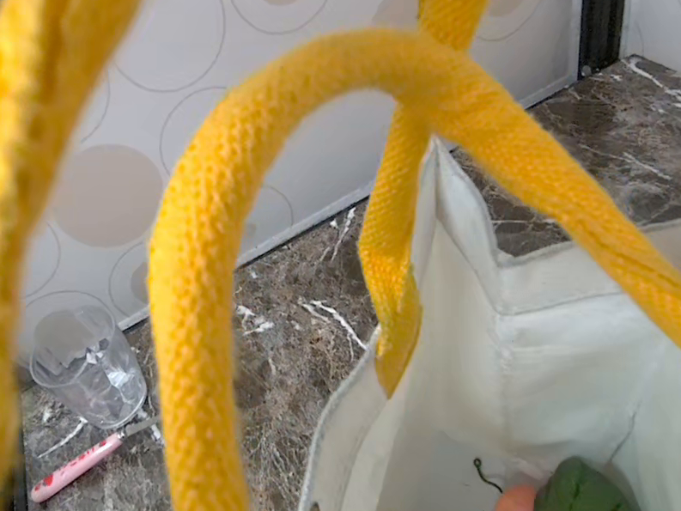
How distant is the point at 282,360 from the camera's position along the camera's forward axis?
480 mm

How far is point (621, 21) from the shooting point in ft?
2.184

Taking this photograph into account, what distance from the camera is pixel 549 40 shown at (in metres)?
0.681

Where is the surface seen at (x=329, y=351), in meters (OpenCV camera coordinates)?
(-0.013, 0.074, 0.478)

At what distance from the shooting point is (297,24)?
0.526m

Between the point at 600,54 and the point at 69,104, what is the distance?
0.731 m

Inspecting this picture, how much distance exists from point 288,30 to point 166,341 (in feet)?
1.637

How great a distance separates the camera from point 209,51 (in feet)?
1.638

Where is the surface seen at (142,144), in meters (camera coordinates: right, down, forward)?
(-0.186, -0.096, 0.514)

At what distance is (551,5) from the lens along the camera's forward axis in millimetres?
655

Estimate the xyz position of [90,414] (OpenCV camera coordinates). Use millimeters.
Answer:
(-214, 127, 466)

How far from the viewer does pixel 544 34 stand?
2.203 ft

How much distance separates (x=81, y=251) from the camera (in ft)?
1.773

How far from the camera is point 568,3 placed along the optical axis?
2.178ft
